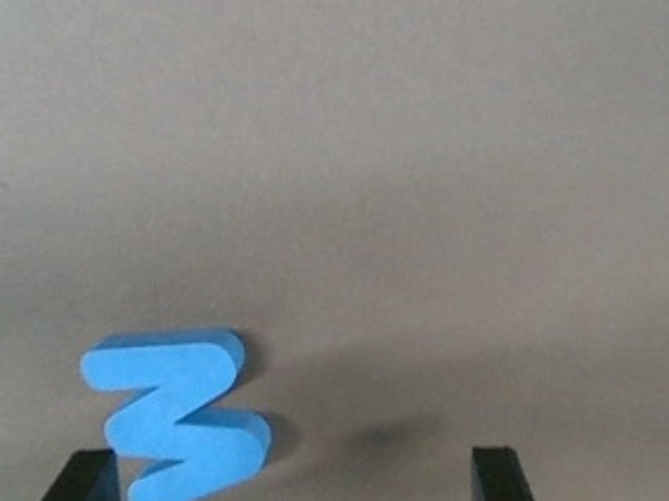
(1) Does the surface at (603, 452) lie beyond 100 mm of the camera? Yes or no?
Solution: yes
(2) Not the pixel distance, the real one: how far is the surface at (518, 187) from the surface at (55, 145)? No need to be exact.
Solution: 93 mm
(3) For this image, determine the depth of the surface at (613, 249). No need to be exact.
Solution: 181 mm
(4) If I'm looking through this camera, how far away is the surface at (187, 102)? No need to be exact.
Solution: 180 mm
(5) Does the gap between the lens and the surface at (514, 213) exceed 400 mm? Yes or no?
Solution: no
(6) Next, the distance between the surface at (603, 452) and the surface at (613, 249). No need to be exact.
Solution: 44 mm
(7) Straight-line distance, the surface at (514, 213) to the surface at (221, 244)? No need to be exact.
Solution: 59 mm
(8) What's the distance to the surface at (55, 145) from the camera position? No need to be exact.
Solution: 186 mm
